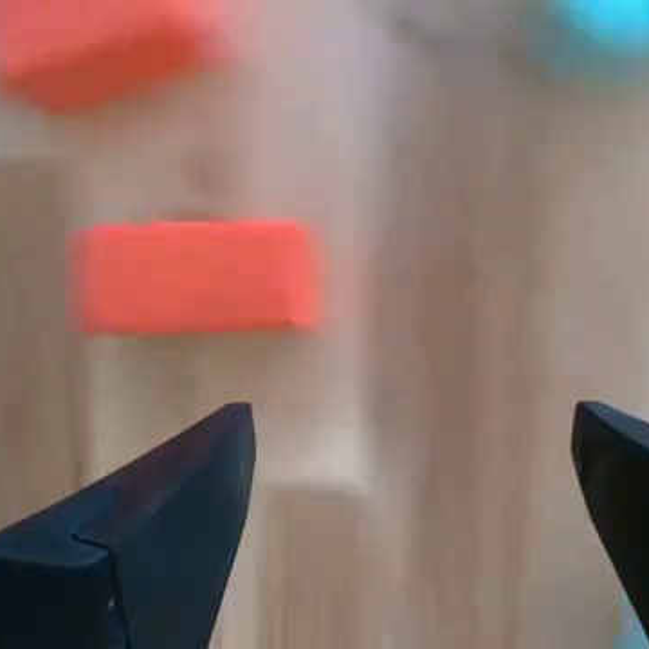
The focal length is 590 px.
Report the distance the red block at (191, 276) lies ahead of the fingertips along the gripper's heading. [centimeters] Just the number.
6.1

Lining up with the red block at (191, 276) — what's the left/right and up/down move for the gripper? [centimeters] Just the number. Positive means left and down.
+5.9, -1.1

